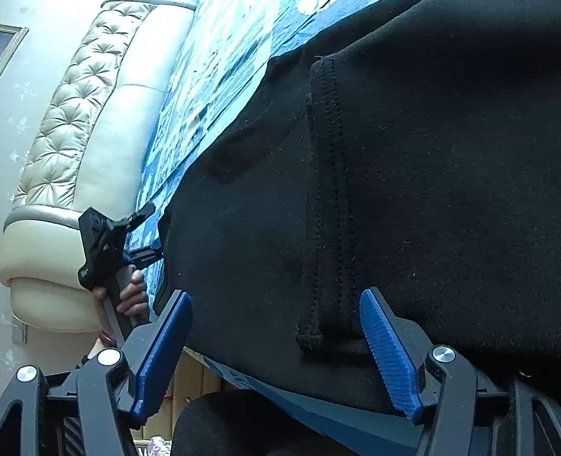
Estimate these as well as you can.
the spot at pixel <518, 309> vs the spot at pixel <341, 384> closest:
The spot at pixel <518, 309>
the spot at pixel <273, 135> ↔ the spot at pixel <132, 82> distance:
125.5 cm
the spot at pixel <343, 89> distance from lens:
14.3 cm
d(the spot at pixel <27, 334>, the spot at pixel <518, 309>):
160.7 cm
depth to the spot at pixel <132, 63>:
115.0 cm
